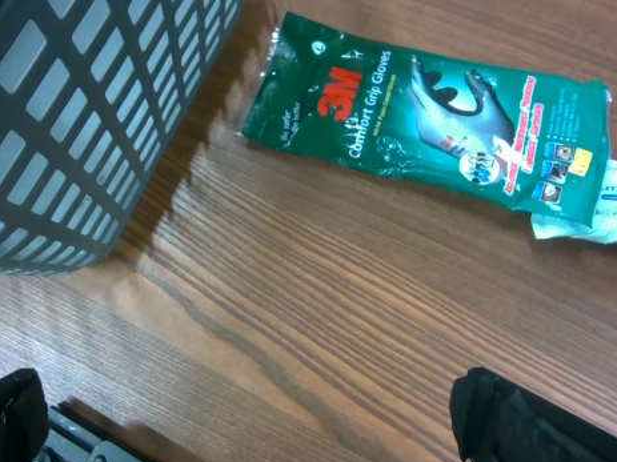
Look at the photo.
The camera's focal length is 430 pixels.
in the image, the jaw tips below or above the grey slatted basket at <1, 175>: below
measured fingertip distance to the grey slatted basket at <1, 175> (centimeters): 14.9
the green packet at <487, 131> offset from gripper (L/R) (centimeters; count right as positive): 19.7
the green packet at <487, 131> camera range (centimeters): 36.6
